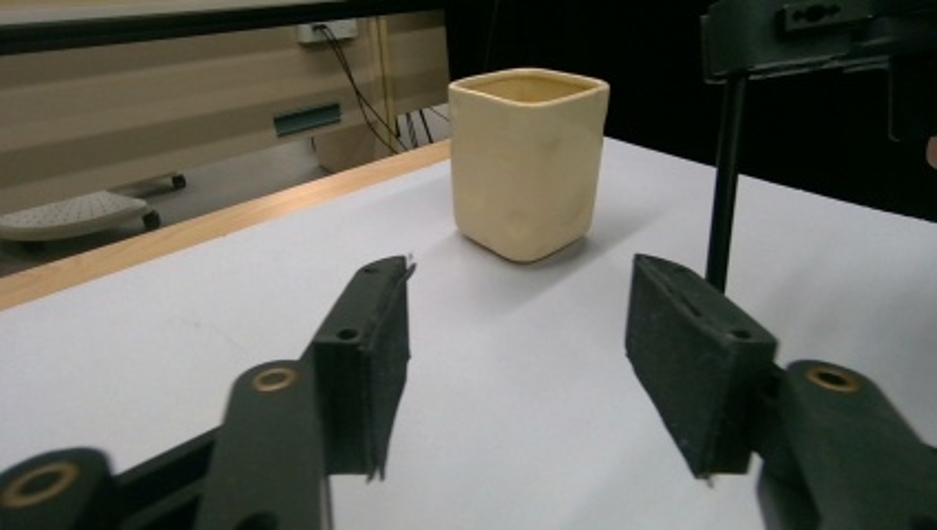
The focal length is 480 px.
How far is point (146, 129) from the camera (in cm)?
118.2
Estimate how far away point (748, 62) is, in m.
0.155
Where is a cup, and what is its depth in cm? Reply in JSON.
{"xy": [524, 111], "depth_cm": 26.2}
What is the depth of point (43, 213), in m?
1.512
